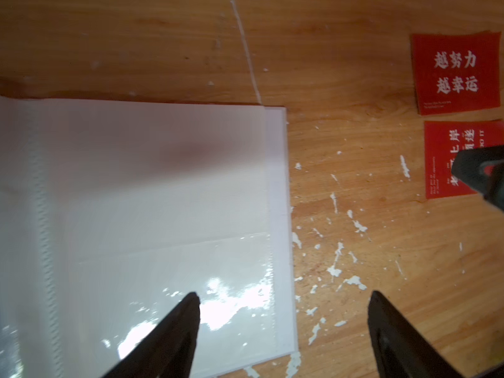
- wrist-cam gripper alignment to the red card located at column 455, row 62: Right 23.3 cm, then up 9.8 cm
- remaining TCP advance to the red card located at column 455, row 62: 25.9 cm
